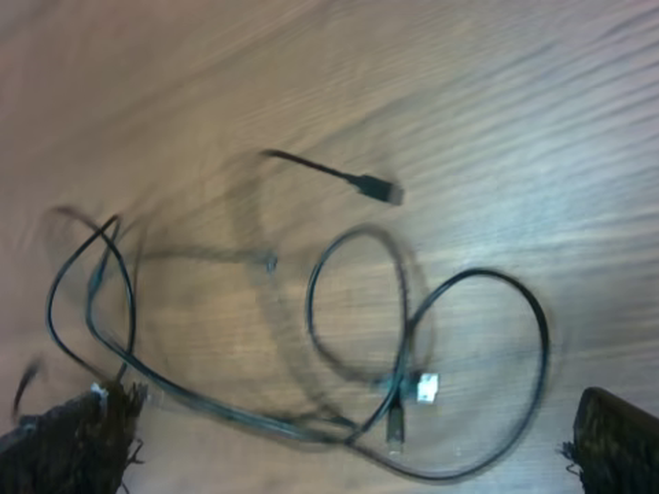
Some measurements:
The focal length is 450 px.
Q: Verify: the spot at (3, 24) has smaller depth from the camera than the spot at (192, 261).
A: No.
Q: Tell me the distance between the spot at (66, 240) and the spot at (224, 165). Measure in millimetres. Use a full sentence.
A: The segment joining the spot at (66, 240) and the spot at (224, 165) has a length of 238mm.
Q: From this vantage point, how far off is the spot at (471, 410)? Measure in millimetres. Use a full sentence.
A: The camera is separated from the spot at (471, 410) by 305mm.
